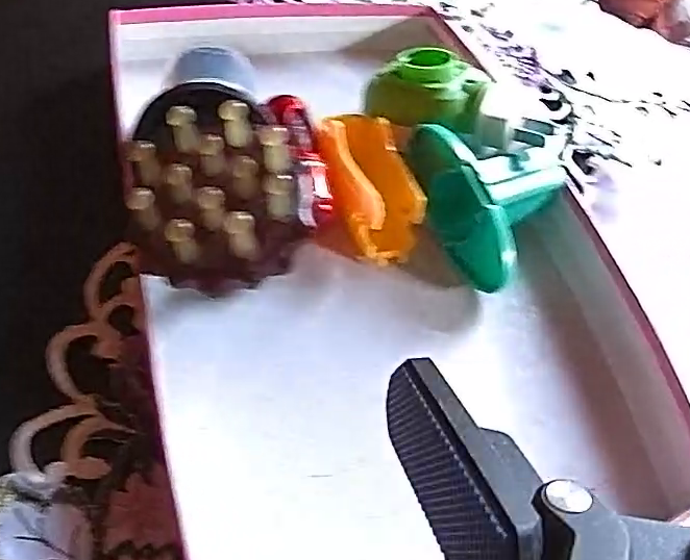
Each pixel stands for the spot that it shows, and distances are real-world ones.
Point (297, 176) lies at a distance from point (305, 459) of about 3.7 in.
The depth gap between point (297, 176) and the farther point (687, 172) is 6.8 in.
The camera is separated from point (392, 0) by 15.9 in.
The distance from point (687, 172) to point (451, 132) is 8.4 in.
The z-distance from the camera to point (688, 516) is 8.4 in.
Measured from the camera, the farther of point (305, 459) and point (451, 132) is point (451, 132).
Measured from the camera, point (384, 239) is 10.2 in away.
